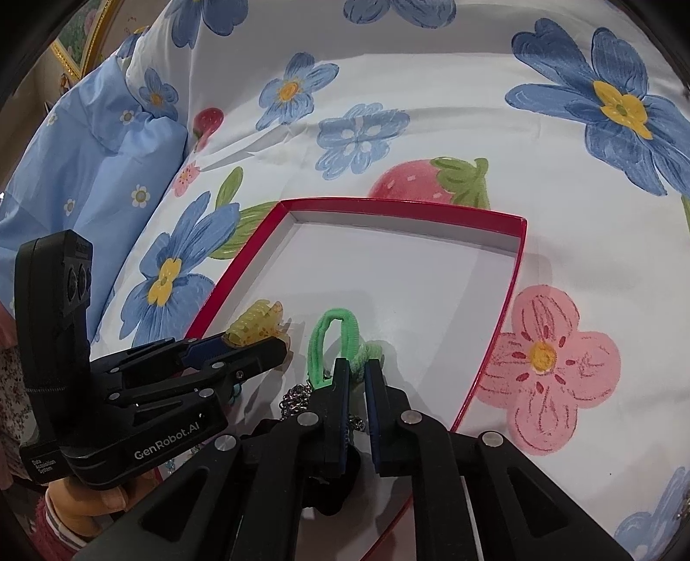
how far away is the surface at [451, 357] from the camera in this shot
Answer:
About 4.6 inches from the camera.
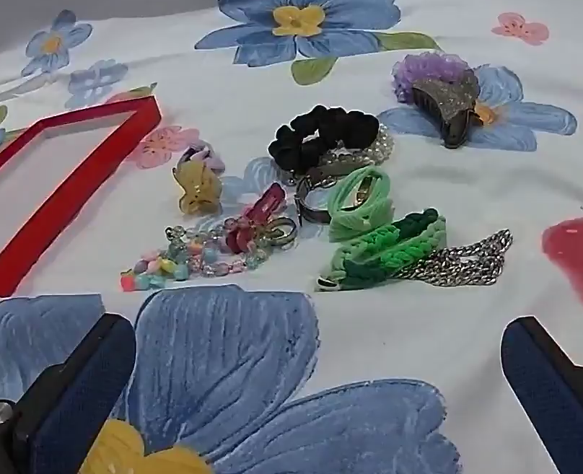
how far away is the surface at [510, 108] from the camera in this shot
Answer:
About 16.2 inches from the camera.
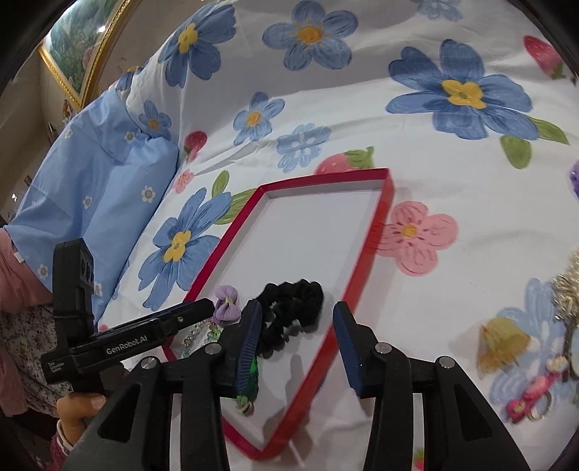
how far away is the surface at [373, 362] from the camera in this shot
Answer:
About 2.9 inches from the camera.
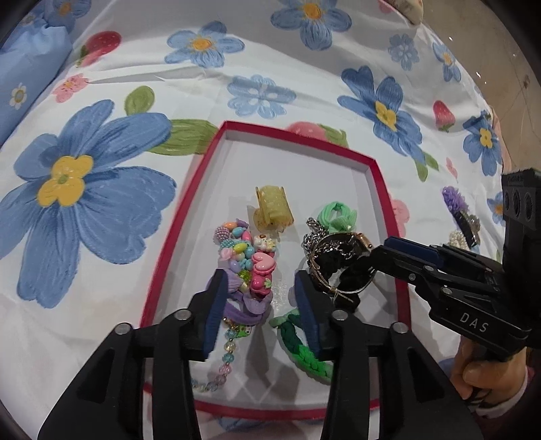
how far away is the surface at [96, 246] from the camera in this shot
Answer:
About 5.4 inches from the camera.
